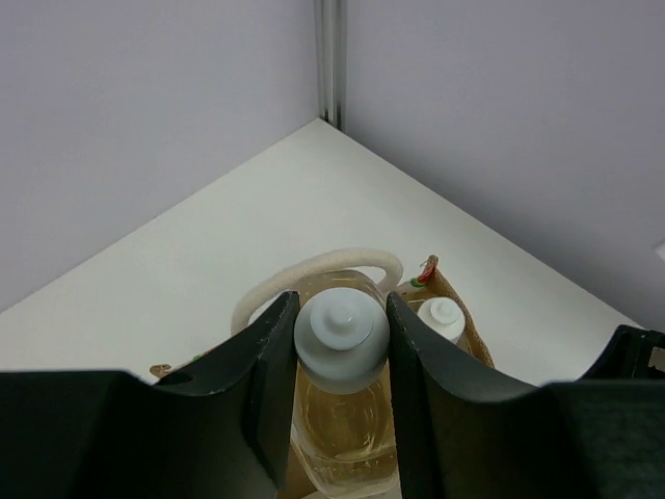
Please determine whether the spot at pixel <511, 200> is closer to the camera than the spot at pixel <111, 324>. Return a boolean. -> False
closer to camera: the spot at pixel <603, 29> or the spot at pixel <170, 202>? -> The spot at pixel <603, 29>
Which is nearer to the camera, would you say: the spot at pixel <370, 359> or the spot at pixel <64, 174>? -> The spot at pixel <370, 359>
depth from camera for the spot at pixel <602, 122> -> 39.7 centimetres
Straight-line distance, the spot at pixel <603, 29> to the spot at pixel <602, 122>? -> 8.5 centimetres
